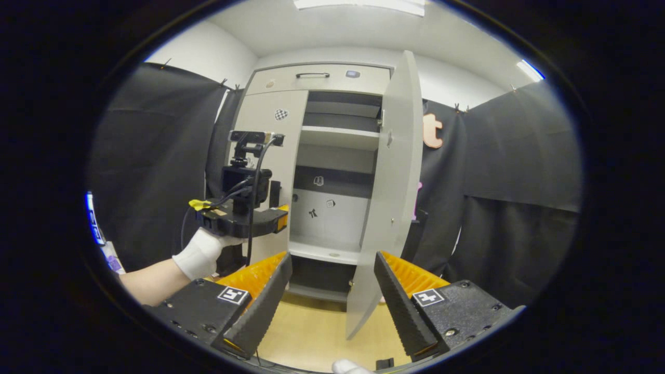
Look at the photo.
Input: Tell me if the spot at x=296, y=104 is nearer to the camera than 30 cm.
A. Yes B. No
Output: B
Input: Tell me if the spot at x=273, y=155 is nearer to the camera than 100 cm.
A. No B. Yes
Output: B
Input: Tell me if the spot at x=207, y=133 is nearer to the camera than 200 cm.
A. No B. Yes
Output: B
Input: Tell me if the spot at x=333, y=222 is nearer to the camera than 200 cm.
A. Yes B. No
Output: A
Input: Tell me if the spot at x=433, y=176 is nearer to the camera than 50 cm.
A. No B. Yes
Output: A
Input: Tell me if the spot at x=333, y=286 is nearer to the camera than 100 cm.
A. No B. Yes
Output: B
